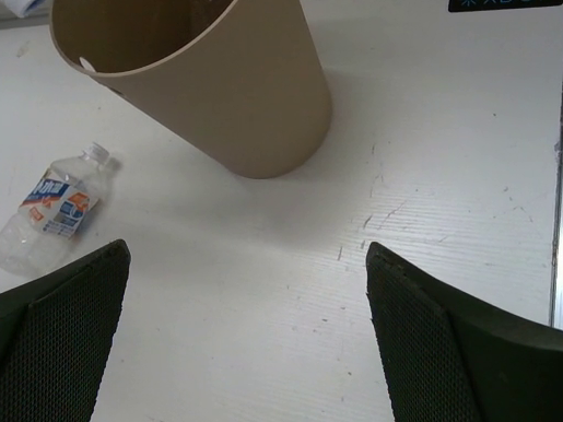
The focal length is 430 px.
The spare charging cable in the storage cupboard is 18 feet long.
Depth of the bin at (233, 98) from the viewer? 333 millimeters.
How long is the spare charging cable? The spare charging cable is 18 feet long.
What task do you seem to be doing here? Possibly putting a bottle in a bin
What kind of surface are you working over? It's a pale, off-white flat surface with some dark scuffs and scratches.
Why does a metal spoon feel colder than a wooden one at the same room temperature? Metal conducts heat away from your hand faster than wood does.
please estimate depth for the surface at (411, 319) 104 millimeters.
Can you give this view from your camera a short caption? A clear plastic bottle lies beside a brown bin on a scuffed white surface, with two dark gripper fingers in the foreground.
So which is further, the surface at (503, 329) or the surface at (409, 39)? The surface at (409, 39).
